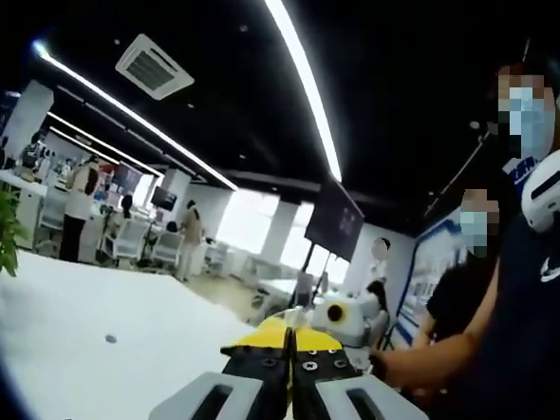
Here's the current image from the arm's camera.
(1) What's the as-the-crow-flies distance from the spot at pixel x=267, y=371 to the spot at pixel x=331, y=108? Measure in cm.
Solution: 251.0 cm
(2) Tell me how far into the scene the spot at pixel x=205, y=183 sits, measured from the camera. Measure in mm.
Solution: 6300 mm
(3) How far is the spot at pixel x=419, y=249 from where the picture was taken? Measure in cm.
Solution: 360.9 cm
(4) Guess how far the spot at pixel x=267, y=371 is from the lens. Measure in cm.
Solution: 5.6 cm
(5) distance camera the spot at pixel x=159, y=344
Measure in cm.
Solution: 44.4 cm
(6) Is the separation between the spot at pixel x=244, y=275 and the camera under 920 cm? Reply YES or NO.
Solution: YES
